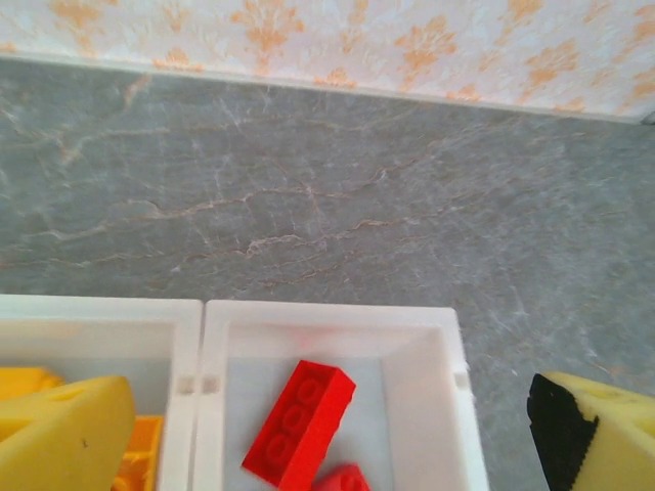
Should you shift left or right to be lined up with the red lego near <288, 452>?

left

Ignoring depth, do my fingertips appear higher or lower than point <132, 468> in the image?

higher

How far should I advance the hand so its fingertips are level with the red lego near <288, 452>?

6.1 cm

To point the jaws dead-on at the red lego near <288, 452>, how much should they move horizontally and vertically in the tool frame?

left: 1.9 cm and down: 10.1 cm

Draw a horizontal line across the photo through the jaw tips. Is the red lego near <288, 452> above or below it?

below

